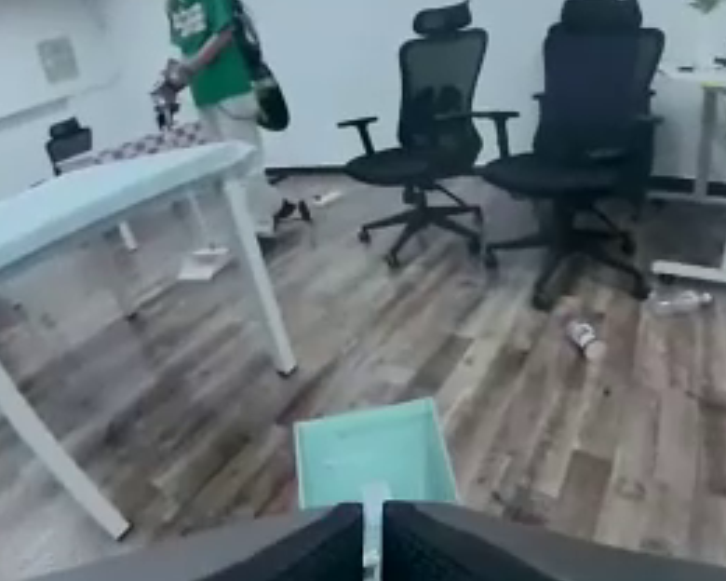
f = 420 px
> Say which is more distant from the camera: the surface at (665, 384) or the surface at (353, 90).
the surface at (353, 90)
> Need depth of the surface at (113, 29) from the camera.
approx. 4.36 m
> depth of the surface at (294, 74)
approx. 3.42 m
> Could you estimate how far the surface at (638, 213) is from the camera?
approx. 1.99 m
> Could you tell me how far apart the surface at (113, 29) and the surface at (168, 473) really are?
approx. 5.64 m
> Work out how far the surface at (205, 350) is from the camera's viewpoint.
approx. 1.60 m
